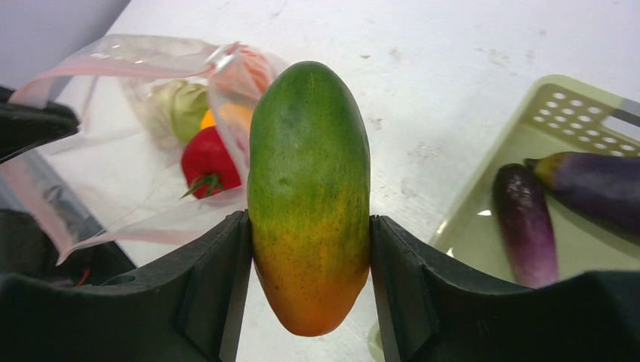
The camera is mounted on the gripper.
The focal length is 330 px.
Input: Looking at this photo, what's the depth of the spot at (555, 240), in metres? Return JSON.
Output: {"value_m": 0.328}
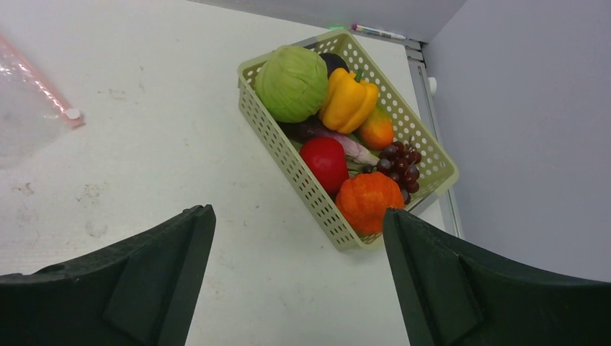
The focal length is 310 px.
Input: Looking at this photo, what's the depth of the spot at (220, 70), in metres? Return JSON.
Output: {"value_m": 0.500}
